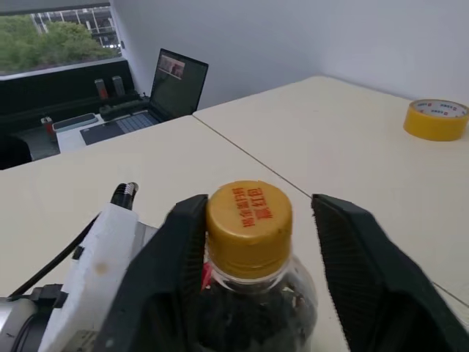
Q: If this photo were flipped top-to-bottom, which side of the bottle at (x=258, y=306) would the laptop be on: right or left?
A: left
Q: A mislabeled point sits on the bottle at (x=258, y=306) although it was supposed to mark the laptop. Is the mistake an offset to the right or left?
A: right
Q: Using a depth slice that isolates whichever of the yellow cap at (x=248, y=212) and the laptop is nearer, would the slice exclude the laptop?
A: yes
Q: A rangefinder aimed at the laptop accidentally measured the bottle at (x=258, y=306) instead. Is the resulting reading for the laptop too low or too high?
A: too low
